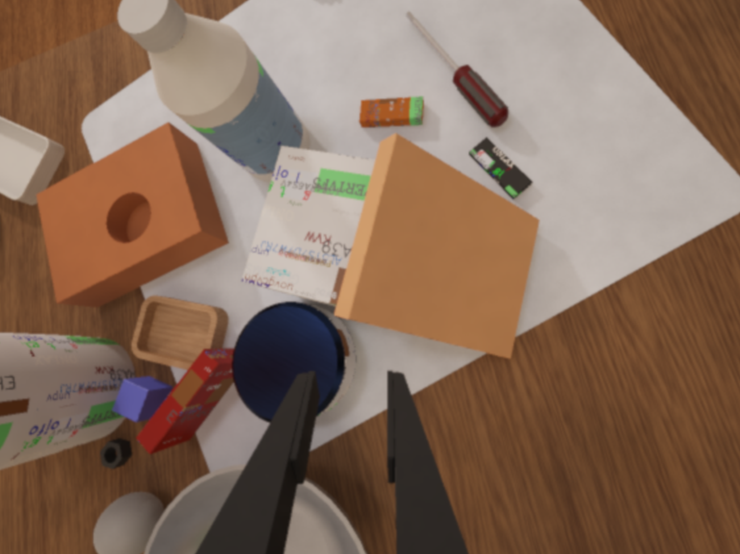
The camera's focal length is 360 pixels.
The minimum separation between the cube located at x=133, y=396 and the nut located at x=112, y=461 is 2.9 cm.
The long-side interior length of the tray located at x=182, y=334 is 6.3 cm.
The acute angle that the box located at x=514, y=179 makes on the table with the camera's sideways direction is 52°.
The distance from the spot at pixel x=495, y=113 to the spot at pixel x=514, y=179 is 5.0 cm.
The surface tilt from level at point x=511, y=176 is 0°.
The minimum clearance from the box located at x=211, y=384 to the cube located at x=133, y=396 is 1.7 cm.
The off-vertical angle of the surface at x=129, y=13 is 90°.
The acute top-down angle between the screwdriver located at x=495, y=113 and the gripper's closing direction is 57°.
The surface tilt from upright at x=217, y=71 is 35°.
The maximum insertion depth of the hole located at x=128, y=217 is 1.9 cm.
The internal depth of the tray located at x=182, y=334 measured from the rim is 1.0 cm.
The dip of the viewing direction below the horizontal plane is 73°.
